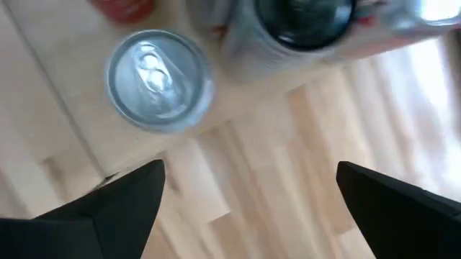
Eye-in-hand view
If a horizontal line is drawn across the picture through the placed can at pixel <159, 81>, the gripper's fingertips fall below it.
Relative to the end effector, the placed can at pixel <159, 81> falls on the left.
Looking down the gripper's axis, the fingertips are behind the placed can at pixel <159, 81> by 0.037 m.
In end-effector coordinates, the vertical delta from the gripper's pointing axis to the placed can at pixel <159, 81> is 0.035 m up.
